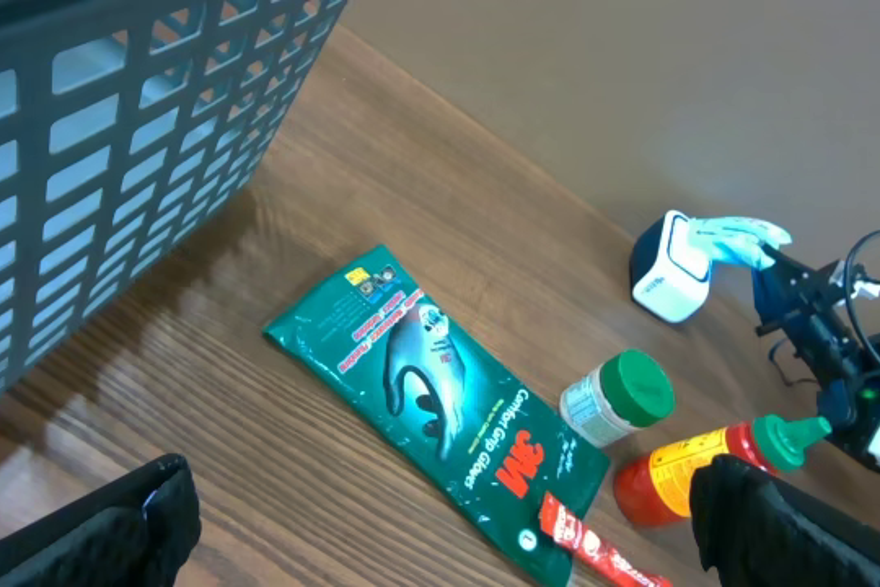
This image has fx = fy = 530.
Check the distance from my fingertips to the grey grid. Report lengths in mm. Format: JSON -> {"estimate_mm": 230}
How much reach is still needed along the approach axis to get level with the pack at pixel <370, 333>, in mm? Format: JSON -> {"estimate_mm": 287}
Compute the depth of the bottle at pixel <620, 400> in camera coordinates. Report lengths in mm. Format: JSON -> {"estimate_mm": 444}
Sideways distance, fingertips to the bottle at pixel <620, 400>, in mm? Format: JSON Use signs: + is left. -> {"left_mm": -139}
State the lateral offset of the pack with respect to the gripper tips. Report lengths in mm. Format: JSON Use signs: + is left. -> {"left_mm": 65}
